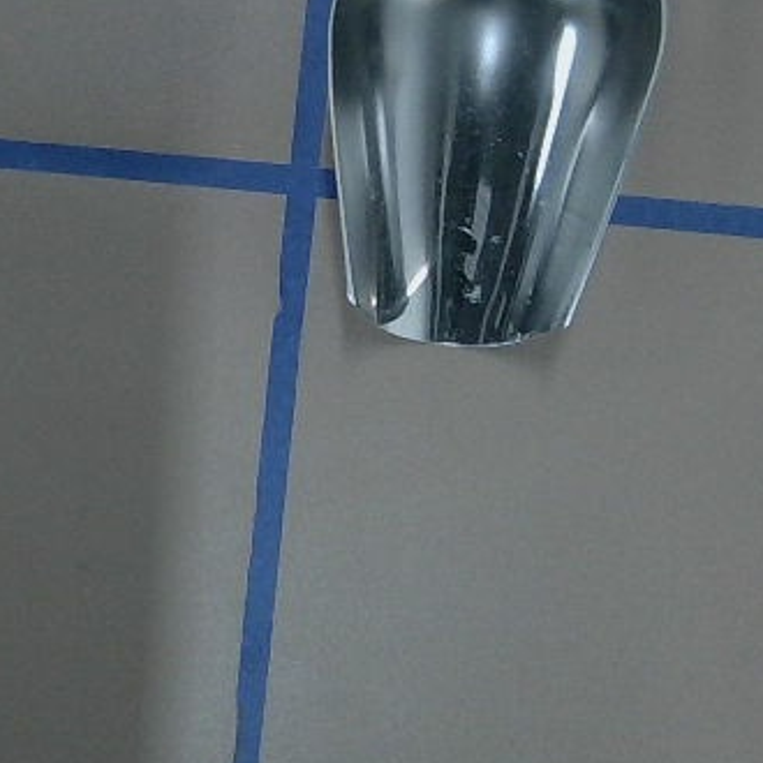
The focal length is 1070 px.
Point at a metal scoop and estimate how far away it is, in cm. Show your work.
Position in the image: (495, 42)
Edge pixels: (331, 31), (662, 31)
Size in pixels = 662 - 331 = 331 px
Actual size ≈ 9.5 cm
Depth = focal length * actual size / size in pixels = 1070 * 9.5 / 331 = 30.7 cm
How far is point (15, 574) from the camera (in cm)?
36.8
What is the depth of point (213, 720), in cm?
36.4
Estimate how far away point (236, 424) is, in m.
0.360
